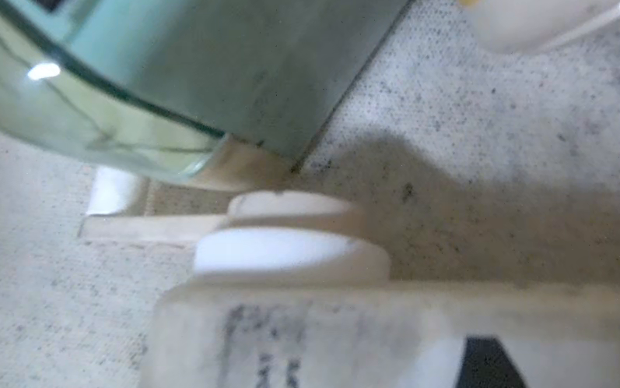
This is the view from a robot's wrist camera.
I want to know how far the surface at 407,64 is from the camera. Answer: ~128 millimeters
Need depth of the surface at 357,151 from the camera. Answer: ~125 millimeters
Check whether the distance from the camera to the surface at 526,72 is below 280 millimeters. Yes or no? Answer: yes
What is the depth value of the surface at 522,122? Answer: ~115 millimeters
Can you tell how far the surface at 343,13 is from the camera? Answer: ~94 millimeters
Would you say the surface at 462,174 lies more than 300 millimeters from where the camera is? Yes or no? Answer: no
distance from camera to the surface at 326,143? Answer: ~127 millimeters
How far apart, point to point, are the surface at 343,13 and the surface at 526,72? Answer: ~51 millimeters
